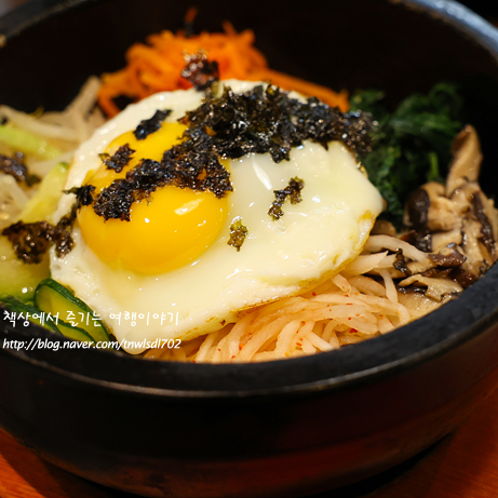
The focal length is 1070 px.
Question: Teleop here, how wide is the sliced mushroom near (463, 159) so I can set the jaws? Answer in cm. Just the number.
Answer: 0.8

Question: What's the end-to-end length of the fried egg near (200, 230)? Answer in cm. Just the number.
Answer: 8.1

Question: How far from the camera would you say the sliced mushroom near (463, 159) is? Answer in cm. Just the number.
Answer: 29.3

